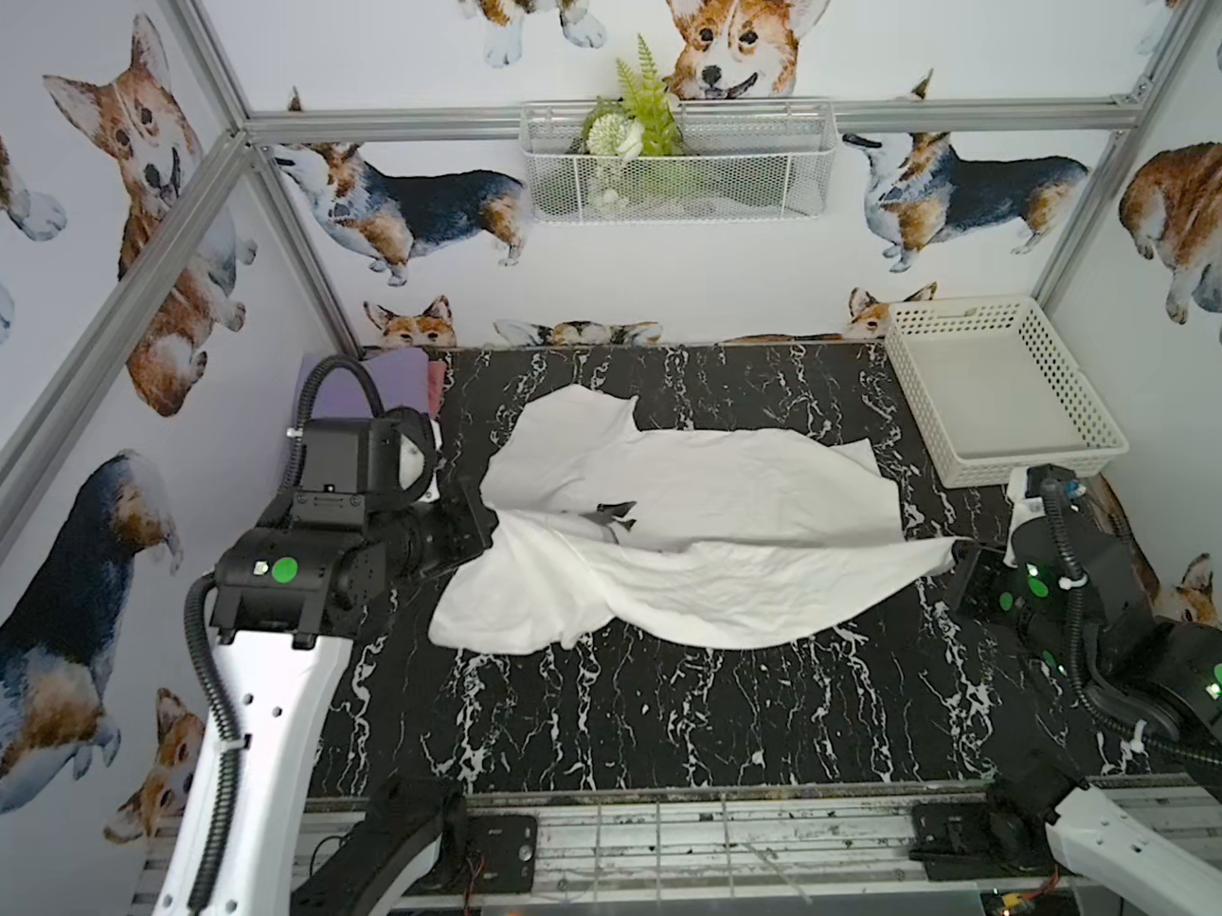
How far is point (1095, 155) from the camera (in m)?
1.022
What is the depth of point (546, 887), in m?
0.740
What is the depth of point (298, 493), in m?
0.484
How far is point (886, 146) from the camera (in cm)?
100.7
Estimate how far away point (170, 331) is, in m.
0.803
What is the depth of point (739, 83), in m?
0.935
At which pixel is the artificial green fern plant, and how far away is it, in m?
(638, 122), 0.834 m
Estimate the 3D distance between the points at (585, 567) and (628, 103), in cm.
52.8
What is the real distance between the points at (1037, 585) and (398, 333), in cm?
108.5
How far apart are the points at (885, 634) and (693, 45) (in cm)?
79.1
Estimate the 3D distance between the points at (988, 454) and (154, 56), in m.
1.146
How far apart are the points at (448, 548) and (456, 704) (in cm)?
36.6
